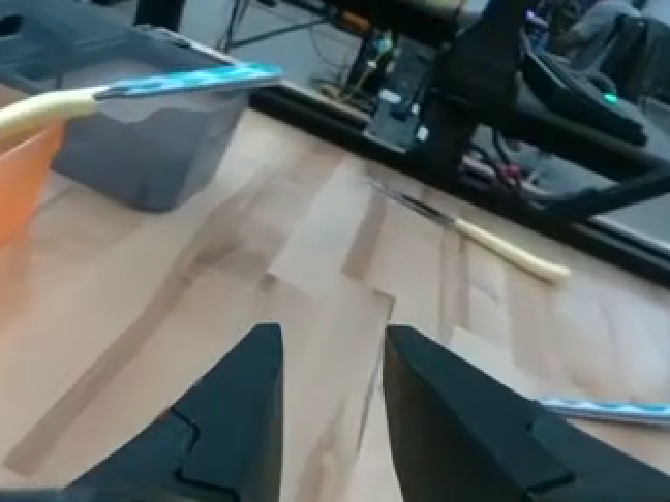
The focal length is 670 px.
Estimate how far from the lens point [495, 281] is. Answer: about 22.8 inches
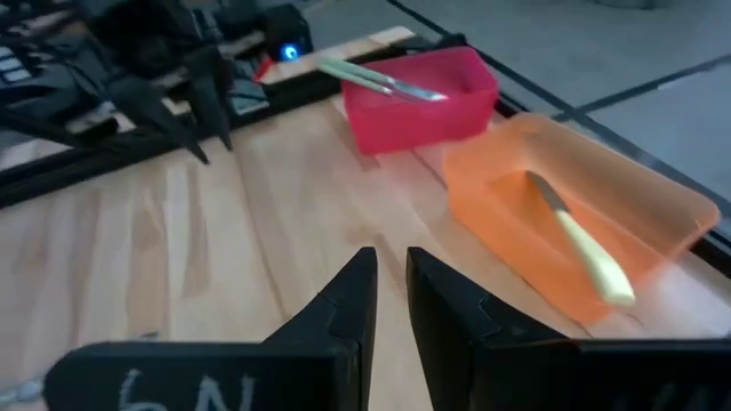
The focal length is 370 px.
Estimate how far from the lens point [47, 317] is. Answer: about 14.6 inches
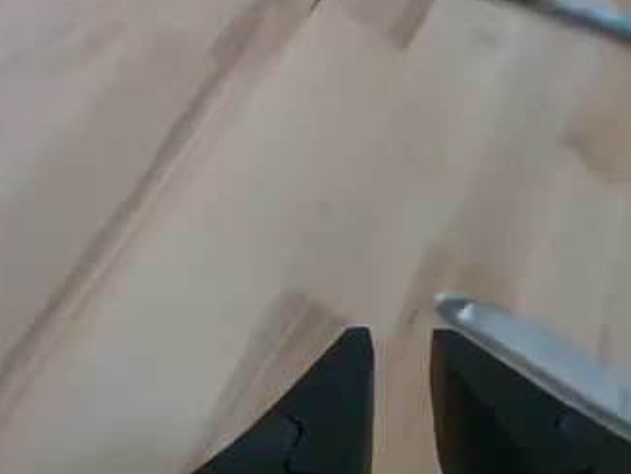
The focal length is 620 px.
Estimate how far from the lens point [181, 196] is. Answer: about 8.4 inches
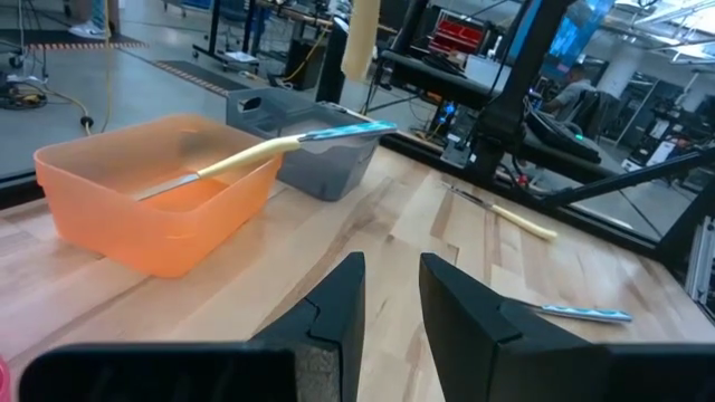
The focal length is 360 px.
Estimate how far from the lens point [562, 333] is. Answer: about 2.4 inches
